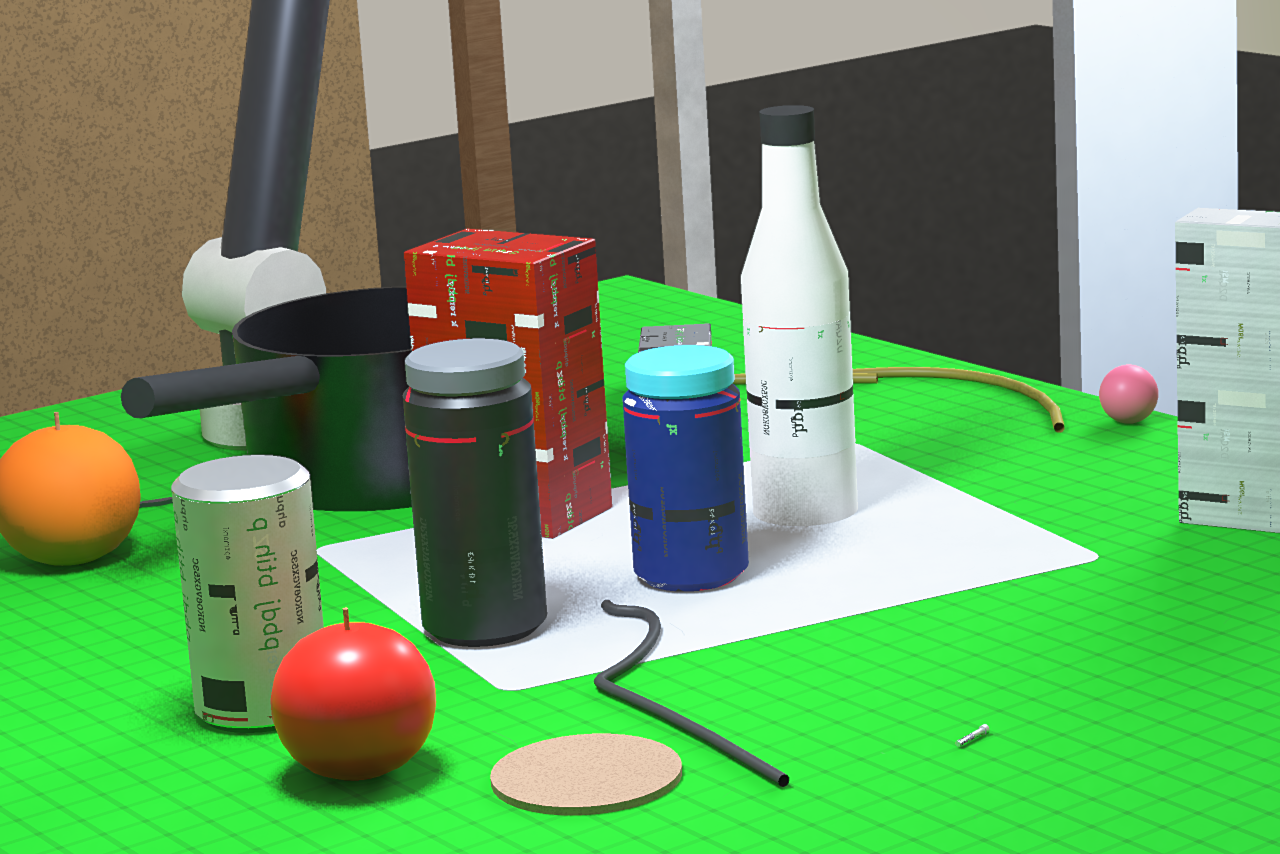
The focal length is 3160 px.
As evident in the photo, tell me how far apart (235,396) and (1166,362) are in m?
1.776

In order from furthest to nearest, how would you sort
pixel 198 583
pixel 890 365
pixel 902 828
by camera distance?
pixel 890 365 → pixel 198 583 → pixel 902 828

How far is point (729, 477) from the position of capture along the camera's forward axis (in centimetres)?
166.4

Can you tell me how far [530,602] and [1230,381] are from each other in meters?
0.401

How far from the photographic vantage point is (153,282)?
136.14 inches

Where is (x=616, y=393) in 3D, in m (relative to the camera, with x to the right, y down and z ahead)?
(-0.015, -0.022, 2.070)

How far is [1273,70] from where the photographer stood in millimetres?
7168

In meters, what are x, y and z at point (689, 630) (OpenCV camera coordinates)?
(0.025, 0.104, 1.619)

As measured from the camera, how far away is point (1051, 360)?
487.6 cm

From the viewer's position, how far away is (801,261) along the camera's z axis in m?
1.737

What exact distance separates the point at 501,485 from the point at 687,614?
129 mm

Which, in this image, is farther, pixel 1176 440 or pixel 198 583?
pixel 1176 440

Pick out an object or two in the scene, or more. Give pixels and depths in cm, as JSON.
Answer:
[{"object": "jar", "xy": [474, 492], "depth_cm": 158.5}]

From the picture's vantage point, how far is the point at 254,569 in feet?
4.893

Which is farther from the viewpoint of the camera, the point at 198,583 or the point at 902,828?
the point at 198,583

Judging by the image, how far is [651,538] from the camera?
5.481 ft

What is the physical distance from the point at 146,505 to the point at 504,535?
1.206ft

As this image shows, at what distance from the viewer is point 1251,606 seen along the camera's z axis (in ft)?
5.266
